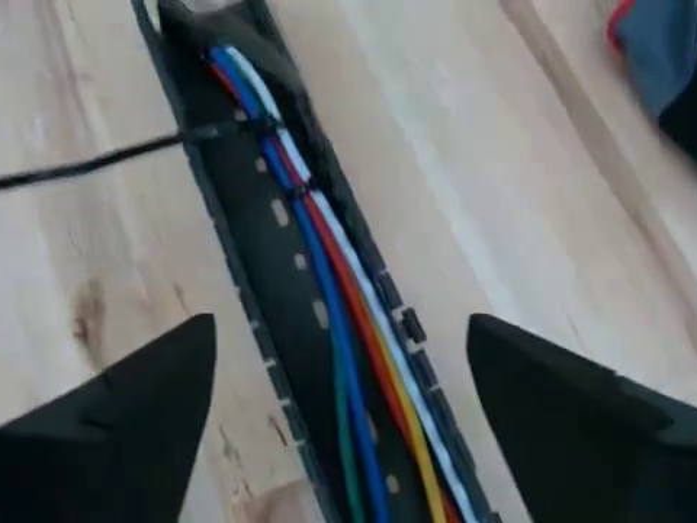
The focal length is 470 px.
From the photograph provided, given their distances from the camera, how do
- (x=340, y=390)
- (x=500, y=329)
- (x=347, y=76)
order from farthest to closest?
1. (x=347, y=76)
2. (x=340, y=390)
3. (x=500, y=329)

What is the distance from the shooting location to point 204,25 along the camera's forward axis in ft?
0.72

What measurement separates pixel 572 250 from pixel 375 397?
0.11m

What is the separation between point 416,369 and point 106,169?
0.17 meters

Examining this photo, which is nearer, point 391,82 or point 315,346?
point 315,346

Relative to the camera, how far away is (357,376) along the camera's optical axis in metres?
0.20

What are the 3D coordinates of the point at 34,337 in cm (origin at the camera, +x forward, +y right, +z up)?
(19.9, -14.1, -3.4)

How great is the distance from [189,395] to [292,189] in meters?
0.14

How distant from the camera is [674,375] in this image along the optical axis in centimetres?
20.6

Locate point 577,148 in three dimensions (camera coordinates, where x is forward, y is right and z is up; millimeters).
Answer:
(228, 105, 52)

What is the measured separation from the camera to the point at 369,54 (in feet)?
0.77

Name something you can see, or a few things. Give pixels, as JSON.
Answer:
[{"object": "cables", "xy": [325, 276]}]

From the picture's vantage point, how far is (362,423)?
195mm

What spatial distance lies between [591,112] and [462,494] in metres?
0.18

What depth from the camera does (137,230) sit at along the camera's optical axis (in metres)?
0.21

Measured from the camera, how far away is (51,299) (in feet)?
0.67

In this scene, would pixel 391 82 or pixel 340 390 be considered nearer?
pixel 340 390

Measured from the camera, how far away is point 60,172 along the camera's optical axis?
21.7 cm
